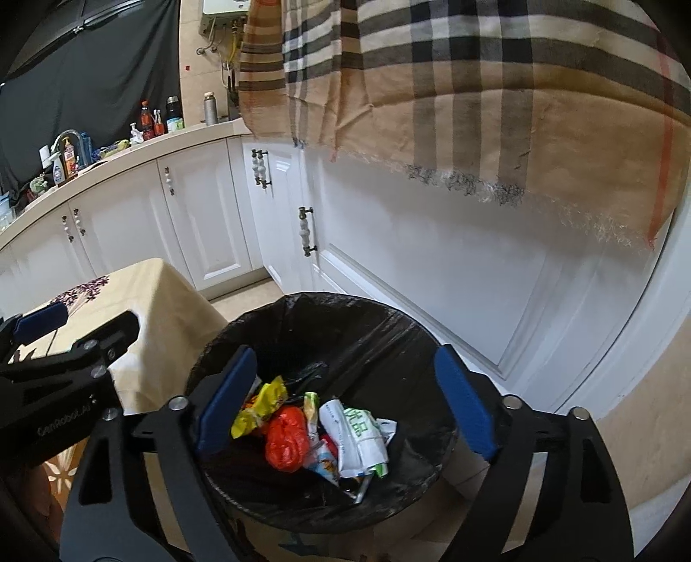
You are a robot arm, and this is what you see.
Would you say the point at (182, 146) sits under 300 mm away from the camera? No
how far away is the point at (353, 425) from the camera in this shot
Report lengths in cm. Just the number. 27.1
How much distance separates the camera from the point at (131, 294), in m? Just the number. 0.229
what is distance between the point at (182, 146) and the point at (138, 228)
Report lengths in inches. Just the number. 14.5
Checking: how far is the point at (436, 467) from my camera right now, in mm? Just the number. 158
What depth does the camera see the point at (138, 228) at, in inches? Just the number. 32.0
